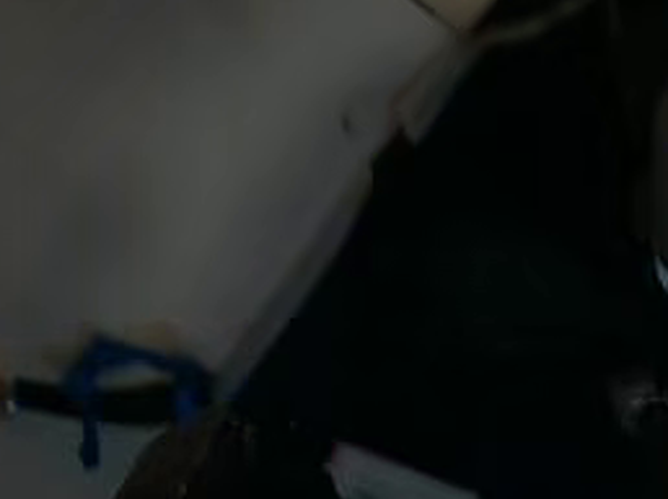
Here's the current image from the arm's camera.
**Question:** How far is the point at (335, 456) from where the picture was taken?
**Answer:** Depth: 0.556 meters.

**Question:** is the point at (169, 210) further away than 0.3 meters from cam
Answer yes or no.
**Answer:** yes

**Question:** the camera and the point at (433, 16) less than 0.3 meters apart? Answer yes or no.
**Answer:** no

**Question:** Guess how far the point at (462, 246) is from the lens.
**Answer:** It's 0.535 meters away.

